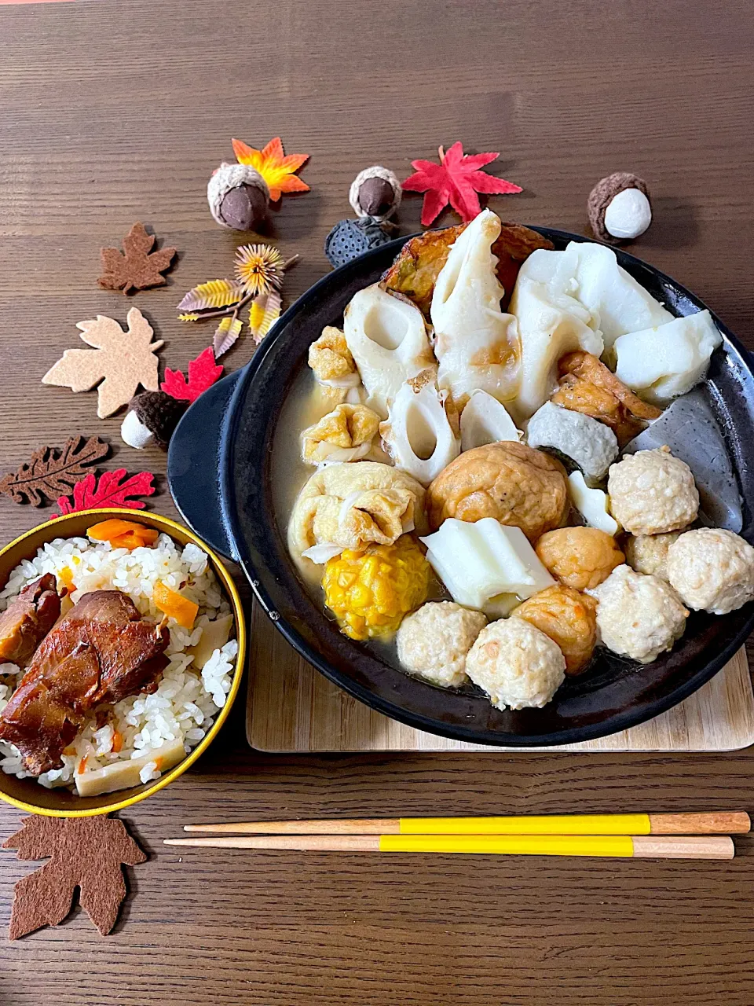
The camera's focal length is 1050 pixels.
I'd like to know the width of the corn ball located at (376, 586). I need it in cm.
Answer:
4.0
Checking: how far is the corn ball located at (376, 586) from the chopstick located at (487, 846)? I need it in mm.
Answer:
124
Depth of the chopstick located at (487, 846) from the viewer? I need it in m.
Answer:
0.429
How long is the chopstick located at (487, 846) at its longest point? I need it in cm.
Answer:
23.0
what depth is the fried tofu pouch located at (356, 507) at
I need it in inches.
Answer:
15.4
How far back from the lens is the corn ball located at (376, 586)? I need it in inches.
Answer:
15.4
